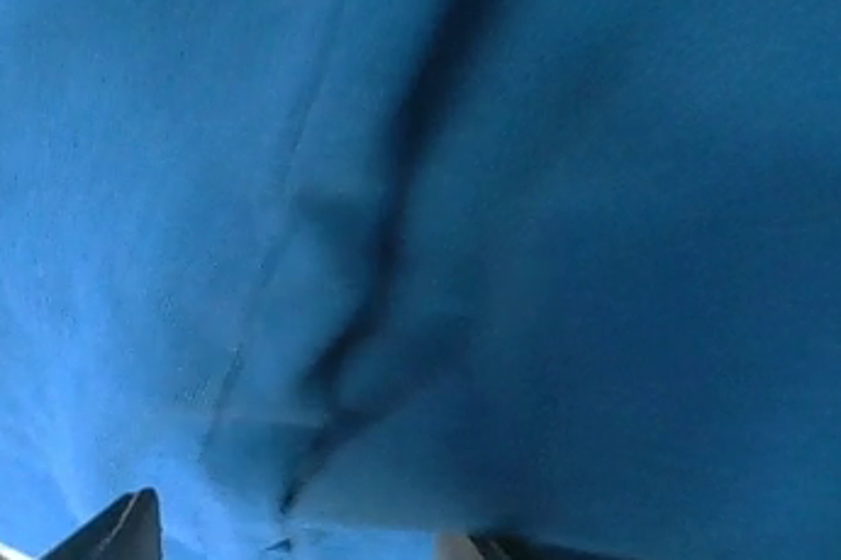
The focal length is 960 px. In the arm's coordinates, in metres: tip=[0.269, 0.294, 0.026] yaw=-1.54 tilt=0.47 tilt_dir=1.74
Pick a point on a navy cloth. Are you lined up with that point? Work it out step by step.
Navy cloth: at (364, 174)
Spot straight below the gripper: (305, 487)
Gap right in the image ≈ 0.004 m
Gap up in the image ≈ 0.060 m
Image right, in the arm's axes = (cos(yaw), sin(yaw)) = (cos(-1.54), sin(-1.54)) = (0.031, -1.000)
Image up, in the arm's axes = (-sin(yaw), cos(yaw)) = (1.000, 0.031)
Move = gap right × image right + gap up × image up = 0.004 × (0.031, -1.000) + 0.060 × (1.000, 0.031) = (0.060, -0.002) m
New position = tip + move = (0.269, 0.294) + (0.060, -0.002) = (0.329, 0.292) m
Length of the move = √(0.060² + (-0.002)²) = 0.060 m
Lined up (within 0.02 m)? 0.060 ≥ 0.02, so no
